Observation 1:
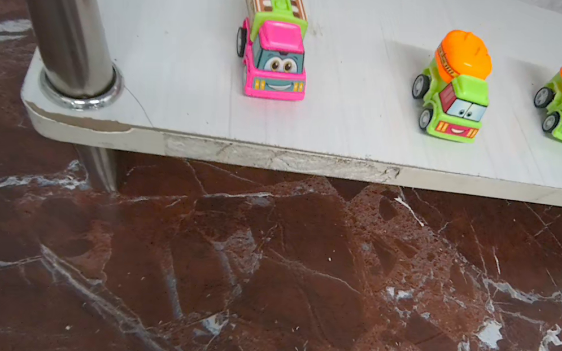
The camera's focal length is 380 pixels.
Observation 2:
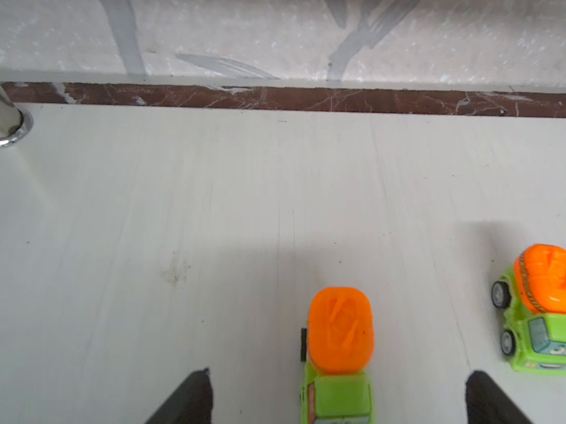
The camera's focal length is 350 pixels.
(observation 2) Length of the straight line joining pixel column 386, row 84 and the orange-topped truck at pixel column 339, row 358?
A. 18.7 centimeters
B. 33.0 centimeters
B
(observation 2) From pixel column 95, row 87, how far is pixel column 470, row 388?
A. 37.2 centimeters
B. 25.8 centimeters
A
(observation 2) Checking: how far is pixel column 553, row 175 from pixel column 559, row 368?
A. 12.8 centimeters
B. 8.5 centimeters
A
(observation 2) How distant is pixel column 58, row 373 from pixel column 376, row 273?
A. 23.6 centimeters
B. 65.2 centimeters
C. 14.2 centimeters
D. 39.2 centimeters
C
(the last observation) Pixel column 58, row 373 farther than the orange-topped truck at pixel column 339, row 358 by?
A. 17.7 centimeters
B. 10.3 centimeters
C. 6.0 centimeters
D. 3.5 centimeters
D
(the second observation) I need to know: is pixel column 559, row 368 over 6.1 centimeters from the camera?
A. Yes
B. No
A
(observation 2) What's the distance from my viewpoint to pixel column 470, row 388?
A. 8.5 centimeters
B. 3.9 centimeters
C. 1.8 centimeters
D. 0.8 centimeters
A
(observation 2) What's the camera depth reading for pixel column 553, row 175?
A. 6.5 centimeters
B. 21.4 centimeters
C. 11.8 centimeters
B
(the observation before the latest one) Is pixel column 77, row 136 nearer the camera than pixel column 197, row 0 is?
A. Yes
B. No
A
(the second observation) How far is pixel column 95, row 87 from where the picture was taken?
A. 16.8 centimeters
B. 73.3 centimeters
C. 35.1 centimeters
C
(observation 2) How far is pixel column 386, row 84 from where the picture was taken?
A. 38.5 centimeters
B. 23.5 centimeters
A
